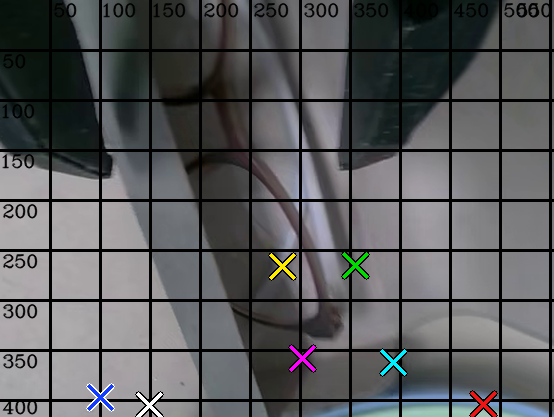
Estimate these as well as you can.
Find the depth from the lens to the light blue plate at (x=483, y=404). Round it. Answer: 14 cm
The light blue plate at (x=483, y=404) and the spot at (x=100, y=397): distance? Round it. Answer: 12 cm
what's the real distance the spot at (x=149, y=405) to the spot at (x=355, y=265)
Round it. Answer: 8 cm
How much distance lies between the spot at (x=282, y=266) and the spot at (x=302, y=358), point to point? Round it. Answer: 4 cm
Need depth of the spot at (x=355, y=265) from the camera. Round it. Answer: 15 cm
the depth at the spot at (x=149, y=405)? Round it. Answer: 16 cm
